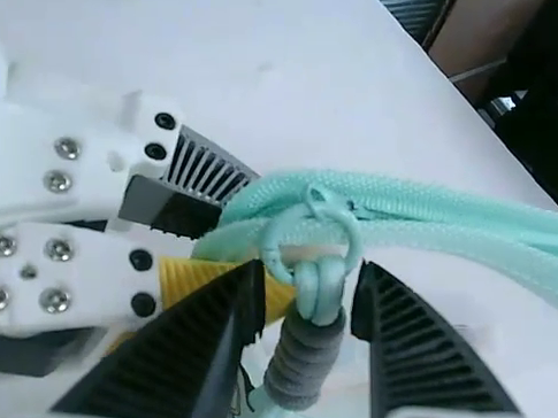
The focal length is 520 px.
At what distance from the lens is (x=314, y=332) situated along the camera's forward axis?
127 mm

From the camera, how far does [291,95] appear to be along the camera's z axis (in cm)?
44.5

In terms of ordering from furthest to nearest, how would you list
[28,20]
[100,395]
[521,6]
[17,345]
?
[521,6], [28,20], [17,345], [100,395]

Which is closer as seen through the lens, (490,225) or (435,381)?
(435,381)

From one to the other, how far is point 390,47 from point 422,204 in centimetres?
42.5

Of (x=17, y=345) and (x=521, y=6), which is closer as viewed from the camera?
(x=17, y=345)

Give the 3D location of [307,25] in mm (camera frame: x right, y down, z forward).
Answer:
(28, -180, 502)

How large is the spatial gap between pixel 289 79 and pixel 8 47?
218 mm

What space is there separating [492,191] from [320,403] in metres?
0.259

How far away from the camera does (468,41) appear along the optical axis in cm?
112.2

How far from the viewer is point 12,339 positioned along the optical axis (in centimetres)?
11.6

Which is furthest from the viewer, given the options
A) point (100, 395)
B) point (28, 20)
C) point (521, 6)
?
point (521, 6)

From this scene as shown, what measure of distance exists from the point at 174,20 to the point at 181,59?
0.154ft

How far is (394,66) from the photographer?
51.1 cm

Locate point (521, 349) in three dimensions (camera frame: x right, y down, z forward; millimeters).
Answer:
(177, 103, 378)

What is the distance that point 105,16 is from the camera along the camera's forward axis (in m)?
0.425

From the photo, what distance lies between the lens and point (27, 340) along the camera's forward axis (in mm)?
118

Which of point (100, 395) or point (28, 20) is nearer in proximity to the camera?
point (100, 395)

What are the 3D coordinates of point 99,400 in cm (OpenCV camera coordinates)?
(-2.9, 3.1, 8.6)

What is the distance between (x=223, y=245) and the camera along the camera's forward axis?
15.4 cm

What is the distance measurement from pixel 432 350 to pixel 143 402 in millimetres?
53

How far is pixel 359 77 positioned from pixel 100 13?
23.3cm

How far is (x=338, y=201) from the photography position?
0.458ft
